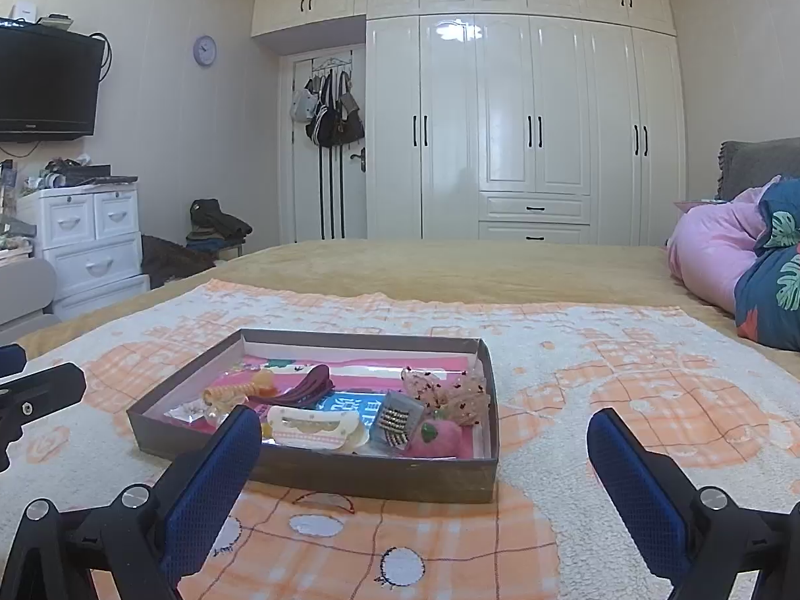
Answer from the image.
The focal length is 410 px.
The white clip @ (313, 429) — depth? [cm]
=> 26.6 centimeters
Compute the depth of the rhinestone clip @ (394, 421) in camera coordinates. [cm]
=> 29.5 centimeters
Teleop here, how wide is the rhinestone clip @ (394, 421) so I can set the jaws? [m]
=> 0.031 meters
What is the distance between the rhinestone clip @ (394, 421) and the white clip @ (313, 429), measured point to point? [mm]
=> 62 millimeters
